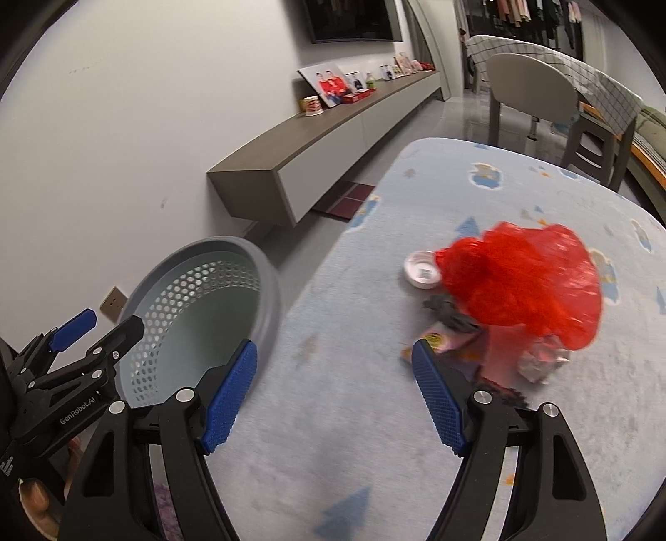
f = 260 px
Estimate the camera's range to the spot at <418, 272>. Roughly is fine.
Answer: approximately 9 inches
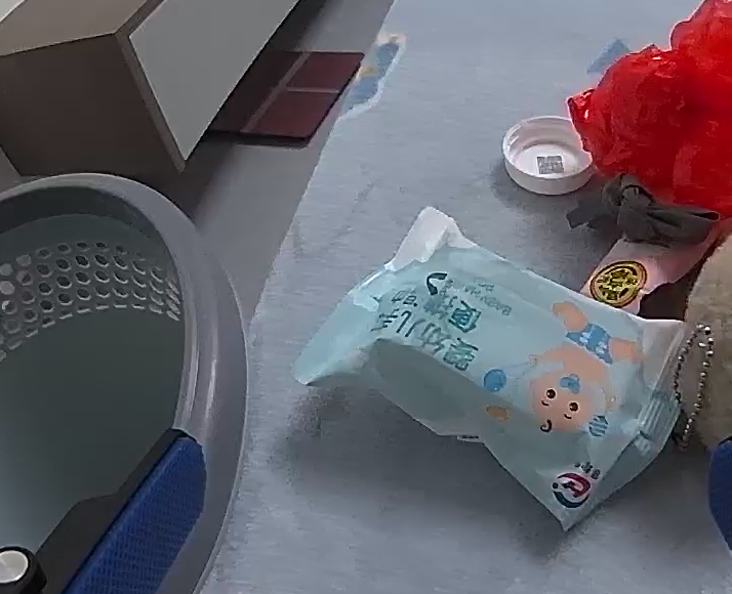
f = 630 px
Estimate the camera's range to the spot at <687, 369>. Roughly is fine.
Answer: approximately 6 inches
